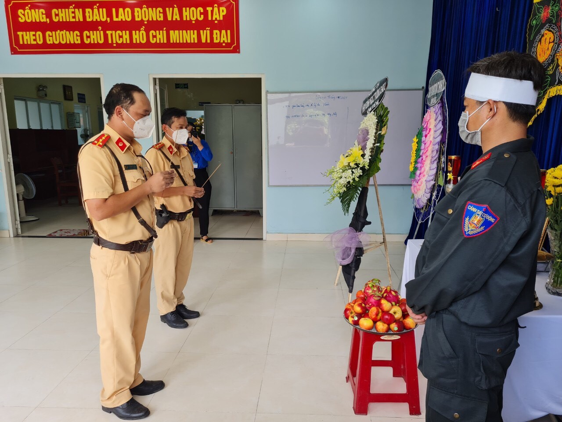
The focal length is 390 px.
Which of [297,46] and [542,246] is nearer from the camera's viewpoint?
[542,246]

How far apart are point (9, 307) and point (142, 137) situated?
7.47ft

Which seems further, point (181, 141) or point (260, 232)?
point (260, 232)

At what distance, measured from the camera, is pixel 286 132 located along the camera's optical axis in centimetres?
508

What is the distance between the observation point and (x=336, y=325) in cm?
296

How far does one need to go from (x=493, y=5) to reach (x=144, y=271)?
325cm

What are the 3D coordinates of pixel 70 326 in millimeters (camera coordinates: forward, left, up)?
(2955, 1573, -866)

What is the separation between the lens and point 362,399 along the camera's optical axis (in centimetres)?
201

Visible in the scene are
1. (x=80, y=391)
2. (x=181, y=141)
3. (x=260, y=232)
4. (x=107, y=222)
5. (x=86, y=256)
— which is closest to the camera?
(x=107, y=222)

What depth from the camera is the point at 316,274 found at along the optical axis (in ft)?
13.3

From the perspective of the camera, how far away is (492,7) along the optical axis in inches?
124

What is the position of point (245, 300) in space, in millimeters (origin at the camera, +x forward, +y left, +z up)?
(3436, 311, -778)

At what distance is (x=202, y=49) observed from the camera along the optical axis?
4.91 meters

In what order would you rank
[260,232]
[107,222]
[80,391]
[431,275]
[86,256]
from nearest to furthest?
[431,275] < [107,222] < [80,391] < [86,256] < [260,232]

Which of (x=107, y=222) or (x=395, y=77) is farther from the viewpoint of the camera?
(x=395, y=77)

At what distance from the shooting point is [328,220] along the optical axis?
17.3 feet

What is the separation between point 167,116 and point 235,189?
13.6ft

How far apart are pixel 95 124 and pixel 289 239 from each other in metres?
7.57

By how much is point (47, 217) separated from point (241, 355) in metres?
5.71

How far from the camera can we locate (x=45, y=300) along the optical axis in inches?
135

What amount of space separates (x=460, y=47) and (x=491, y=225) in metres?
3.34

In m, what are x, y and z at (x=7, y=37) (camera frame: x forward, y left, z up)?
(5.00, 3.46, 2.20)

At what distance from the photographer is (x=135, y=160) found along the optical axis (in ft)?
6.62
